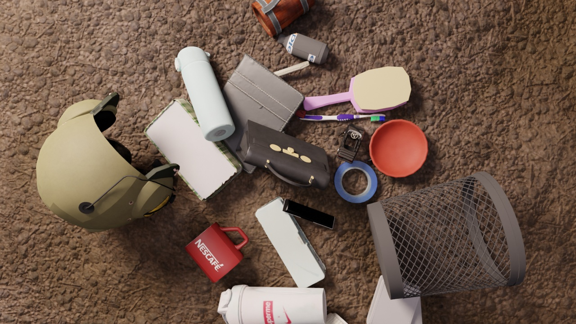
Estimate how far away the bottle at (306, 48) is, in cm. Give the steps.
Endpoints: (278, 37), (327, 56)
Real span ≈ 11.2 cm
Span in pixels = √((327 − 278)² + (56 − 37)²) = 53 px
Focal length ≈ 410 px
Depth = focal length × real span / span in pixels = 410 × 11.2 / 53 = 86.6 cm
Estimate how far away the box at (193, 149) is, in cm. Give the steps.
Endpoints: (160, 111), (223, 187)
Real span ≈ 21.0 cm
Span in pixels = √((223 − 160)² + (187 − 111)²) = 99 px
Depth = focal length × real span / span in pixels = 410 × 21.0 / 99 = 87.0 cm
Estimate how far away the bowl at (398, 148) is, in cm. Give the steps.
Endpoints: (368, 148), (428, 148)
Real span ≈ 12.7 cm
Span in pixels = 428 − 368 = 60 px
Depth = focal length × real span / span in pixels = 410 × 12.7 / 60 = 86.8 cm
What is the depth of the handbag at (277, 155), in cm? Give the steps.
Endpoints: (241, 139), (330, 175)
Real span ≈ 18.3 cm
Span in pixels = √((330 − 241)² + (175 − 139)²) = 96 px
Depth = focal length × real span / span in pixels = 410 × 18.3 / 96 = 78.2 cm
